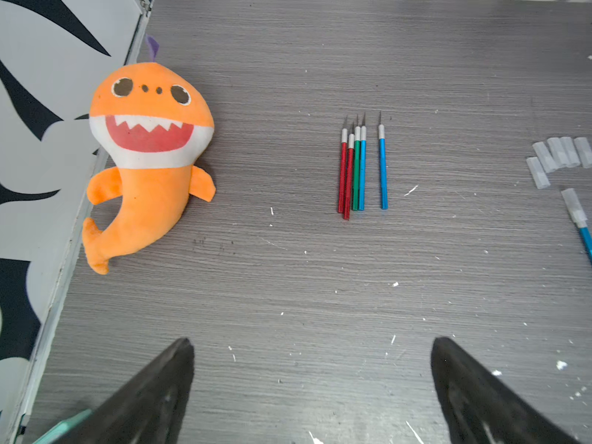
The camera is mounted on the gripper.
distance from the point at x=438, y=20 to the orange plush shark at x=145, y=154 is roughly 481 millimeters
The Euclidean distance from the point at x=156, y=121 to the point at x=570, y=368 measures 518 millimeters.
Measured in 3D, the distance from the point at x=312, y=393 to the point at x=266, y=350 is 66 millimeters.
